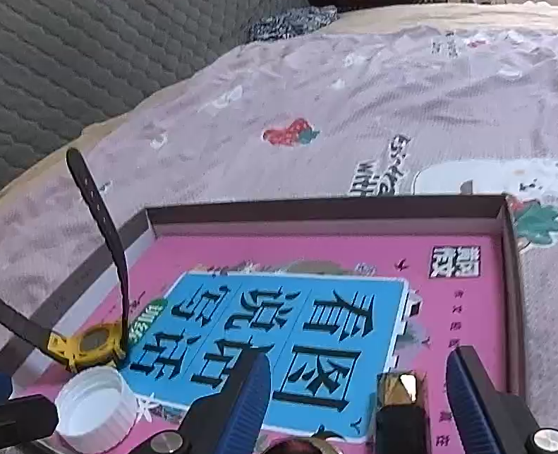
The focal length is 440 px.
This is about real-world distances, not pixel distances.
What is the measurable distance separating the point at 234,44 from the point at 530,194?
3.887 feet

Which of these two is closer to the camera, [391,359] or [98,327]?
[391,359]

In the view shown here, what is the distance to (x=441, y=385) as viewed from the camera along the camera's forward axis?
7.09 inches

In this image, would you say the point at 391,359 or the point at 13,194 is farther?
the point at 13,194

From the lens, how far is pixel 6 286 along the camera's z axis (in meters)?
0.359

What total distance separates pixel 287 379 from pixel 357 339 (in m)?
0.043

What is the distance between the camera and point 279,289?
27.6 cm

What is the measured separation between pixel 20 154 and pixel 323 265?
70.3 centimetres

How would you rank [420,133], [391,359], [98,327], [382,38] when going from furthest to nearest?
[382,38] > [420,133] > [98,327] > [391,359]

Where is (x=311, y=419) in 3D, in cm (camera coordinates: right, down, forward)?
(1.2, 8.8, 18.5)

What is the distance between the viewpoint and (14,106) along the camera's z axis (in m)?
0.701

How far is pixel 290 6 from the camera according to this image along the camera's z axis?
160.2 cm

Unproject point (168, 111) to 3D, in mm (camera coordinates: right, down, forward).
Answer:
(-193, -195, 711)

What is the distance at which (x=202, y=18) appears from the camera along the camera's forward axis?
46.40 inches

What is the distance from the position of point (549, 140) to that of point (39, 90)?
0.872m

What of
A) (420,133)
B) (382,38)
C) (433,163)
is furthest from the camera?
(382,38)

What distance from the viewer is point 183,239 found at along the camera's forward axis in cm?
36.9

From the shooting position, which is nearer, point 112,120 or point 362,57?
point 362,57

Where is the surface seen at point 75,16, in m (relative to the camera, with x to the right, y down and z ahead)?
(-0.474, -0.462, 0.813)

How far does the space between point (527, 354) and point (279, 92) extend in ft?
1.945

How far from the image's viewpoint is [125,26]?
0.940 m

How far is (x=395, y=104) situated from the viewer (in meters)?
0.521

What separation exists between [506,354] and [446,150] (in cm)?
26.8
